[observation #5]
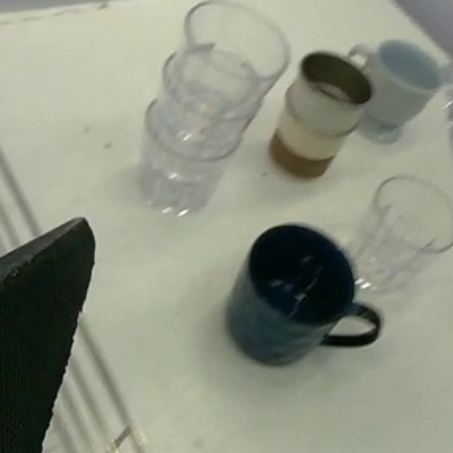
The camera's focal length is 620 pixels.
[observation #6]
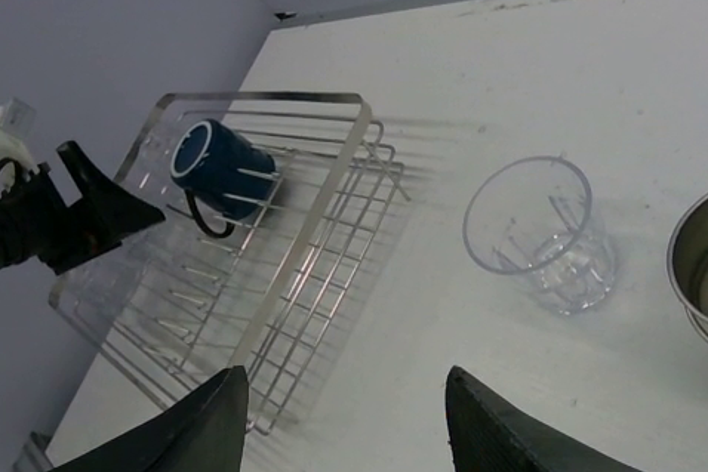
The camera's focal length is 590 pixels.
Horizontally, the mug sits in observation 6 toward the left.
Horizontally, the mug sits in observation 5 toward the right.
